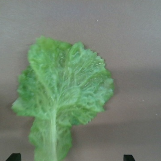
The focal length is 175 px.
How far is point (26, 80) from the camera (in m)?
0.21
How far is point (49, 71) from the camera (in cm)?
19.9
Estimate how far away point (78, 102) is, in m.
0.21
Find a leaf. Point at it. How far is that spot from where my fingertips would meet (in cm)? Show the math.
Where the fingertips would meet: at (73, 158), depth ≈ 16.4 cm
Leaf: at (61, 122), depth ≈ 21.8 cm
Ahead = object depth − fingertip depth = 21.8 − 16.4 = 5.4 cm
Right of the fingertips ≈ -1.8 cm
Down from the fingertips ≈ -2.6 cm
Total distance = √(ahead² + right² + down²) = √(5.4² + (-1.8)² + (-2.6)²) = 6.3 cm
